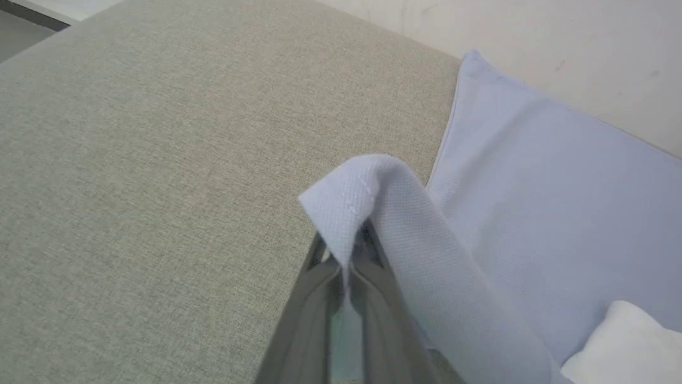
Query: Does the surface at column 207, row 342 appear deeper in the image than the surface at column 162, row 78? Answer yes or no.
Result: No.
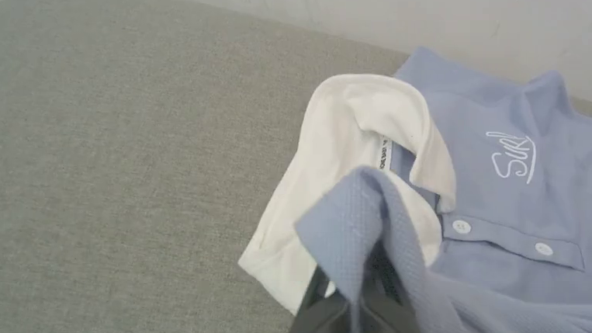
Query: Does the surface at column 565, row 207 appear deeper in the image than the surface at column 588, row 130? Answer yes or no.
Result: No.
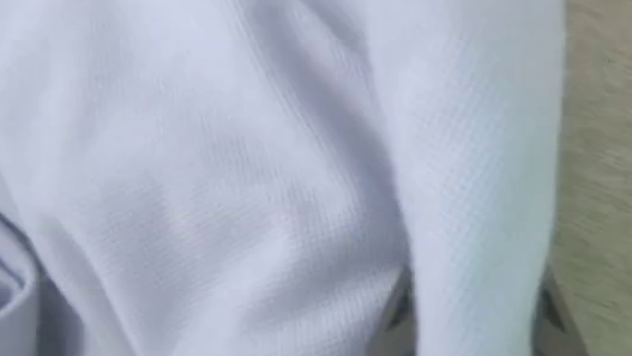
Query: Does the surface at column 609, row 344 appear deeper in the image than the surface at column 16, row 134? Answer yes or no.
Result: No.
